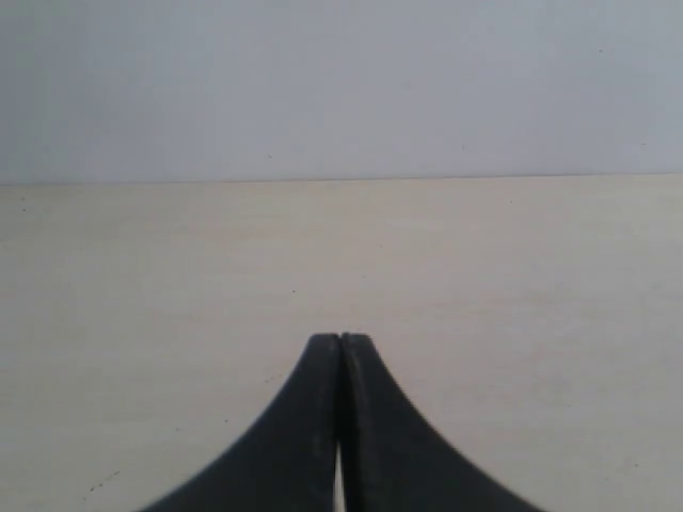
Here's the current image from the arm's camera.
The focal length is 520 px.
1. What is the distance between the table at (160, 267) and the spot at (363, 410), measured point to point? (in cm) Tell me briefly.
Around 46.2 centimeters, point to point.
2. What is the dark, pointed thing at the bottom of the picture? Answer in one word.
Gripper
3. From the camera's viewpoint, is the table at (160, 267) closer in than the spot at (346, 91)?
Yes.
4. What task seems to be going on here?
No clear task is going on, since the gripper is not holding anything and there are no objects in front of it.
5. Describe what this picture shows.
A dark gripper points out over a bare, pale surface with a plain bluish-grey background behind it.
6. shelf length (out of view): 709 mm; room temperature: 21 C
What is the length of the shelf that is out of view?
The shelf is 709 mm long.
